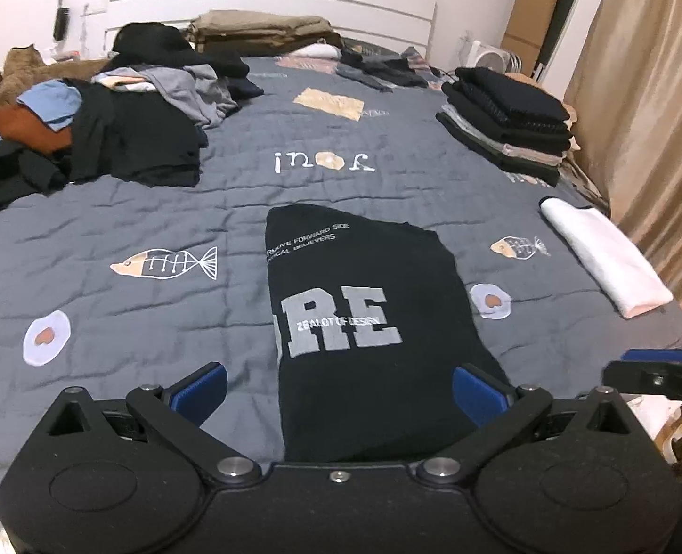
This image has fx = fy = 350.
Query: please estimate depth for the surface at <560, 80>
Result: 141.3 cm.
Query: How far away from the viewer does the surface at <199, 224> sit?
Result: Around 45.3 cm.
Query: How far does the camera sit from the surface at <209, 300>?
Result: Estimated at 37.0 cm.
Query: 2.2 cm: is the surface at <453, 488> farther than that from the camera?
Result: yep
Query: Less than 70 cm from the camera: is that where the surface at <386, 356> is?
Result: yep
